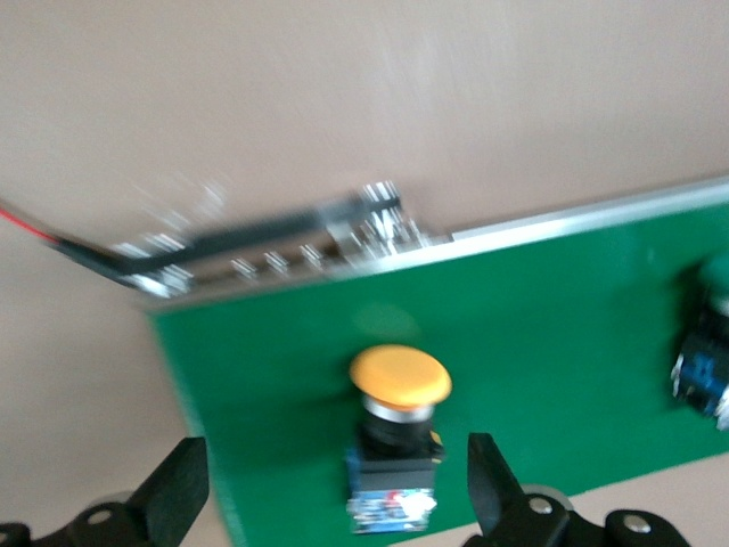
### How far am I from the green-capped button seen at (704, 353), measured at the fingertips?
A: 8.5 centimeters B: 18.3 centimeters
B

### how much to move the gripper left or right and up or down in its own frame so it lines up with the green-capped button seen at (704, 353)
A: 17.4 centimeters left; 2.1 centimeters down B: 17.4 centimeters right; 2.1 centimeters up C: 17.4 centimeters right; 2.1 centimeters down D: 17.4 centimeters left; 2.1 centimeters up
B

